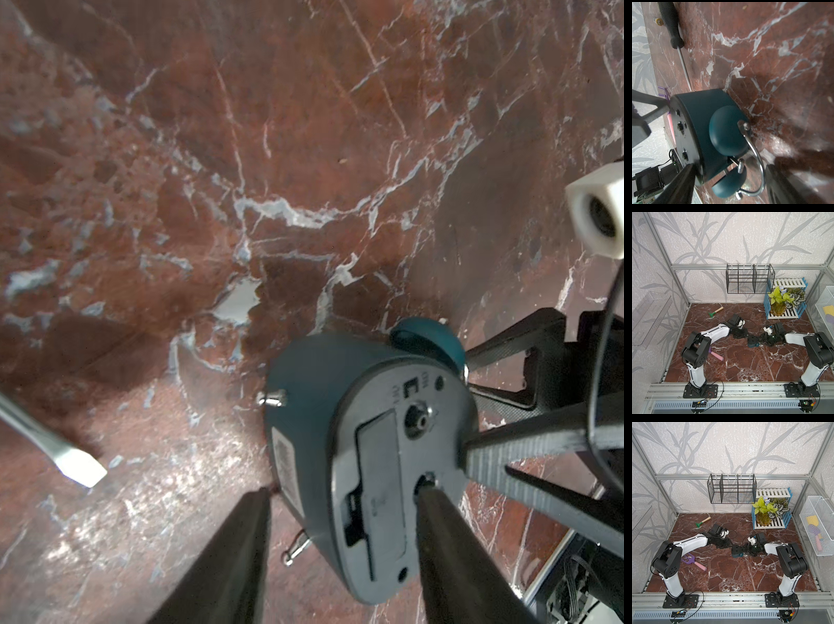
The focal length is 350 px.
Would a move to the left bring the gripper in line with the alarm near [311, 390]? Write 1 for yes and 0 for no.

1

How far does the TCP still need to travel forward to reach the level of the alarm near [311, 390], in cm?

3.6 centimeters

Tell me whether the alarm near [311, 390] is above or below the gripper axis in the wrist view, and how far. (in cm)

up by 0.9 centimeters

